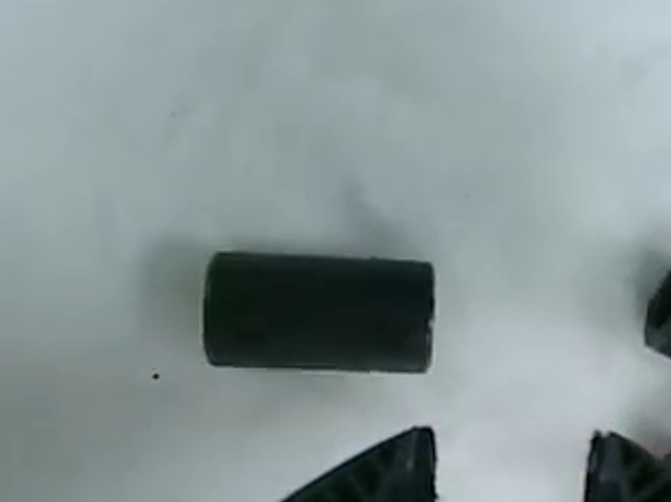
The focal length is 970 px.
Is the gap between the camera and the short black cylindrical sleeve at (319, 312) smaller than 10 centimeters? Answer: No.
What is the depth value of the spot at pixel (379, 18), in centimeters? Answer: I'd say 16.1 centimeters.
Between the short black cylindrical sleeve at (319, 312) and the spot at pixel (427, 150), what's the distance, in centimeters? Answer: Just about 3.3 centimeters.
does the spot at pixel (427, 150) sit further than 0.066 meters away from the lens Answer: Yes.
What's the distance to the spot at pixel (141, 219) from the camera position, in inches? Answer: Roughly 6.3 inches.
